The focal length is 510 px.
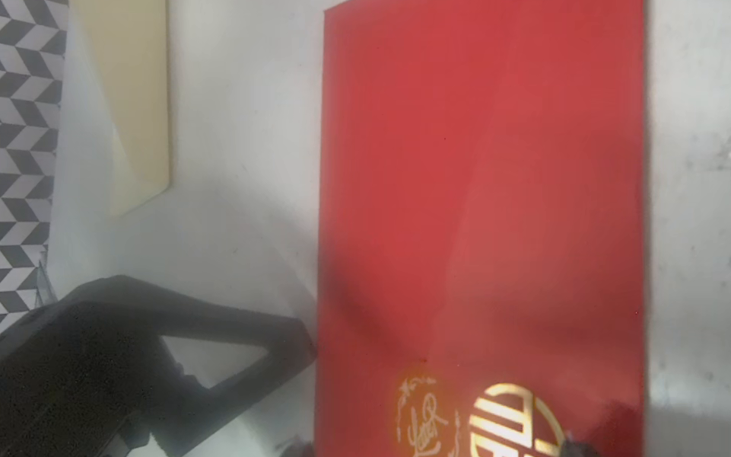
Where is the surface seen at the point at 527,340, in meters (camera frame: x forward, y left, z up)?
(0.109, -0.035, -0.022)

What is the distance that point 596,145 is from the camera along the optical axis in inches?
3.72

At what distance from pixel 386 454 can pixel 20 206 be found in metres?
0.584

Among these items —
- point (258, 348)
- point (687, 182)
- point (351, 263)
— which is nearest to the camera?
point (687, 182)

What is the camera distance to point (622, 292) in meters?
0.093

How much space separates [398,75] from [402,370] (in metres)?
0.075

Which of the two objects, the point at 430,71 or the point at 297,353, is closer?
the point at 430,71

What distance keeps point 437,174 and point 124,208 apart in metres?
0.270

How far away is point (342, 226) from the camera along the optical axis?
15.9cm

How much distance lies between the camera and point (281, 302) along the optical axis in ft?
0.622

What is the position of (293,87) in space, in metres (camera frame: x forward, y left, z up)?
(0.183, 0.025, 0.048)

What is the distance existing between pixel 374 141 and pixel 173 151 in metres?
0.166

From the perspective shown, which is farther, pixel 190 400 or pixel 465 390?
pixel 190 400

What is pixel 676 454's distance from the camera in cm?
8.8

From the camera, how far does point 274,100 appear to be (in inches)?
7.61

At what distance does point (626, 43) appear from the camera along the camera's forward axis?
0.292 ft

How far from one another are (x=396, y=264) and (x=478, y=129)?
4.3 centimetres

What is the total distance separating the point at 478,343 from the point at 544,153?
4.4 cm

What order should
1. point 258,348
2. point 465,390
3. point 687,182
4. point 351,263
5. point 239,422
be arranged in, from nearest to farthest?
point 687,182 → point 465,390 → point 351,263 → point 258,348 → point 239,422

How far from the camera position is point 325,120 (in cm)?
16.6

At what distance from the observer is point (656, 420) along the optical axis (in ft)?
0.294

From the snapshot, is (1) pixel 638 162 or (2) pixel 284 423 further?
(2) pixel 284 423

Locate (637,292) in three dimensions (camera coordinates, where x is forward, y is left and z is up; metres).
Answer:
(0.091, -0.050, -0.010)
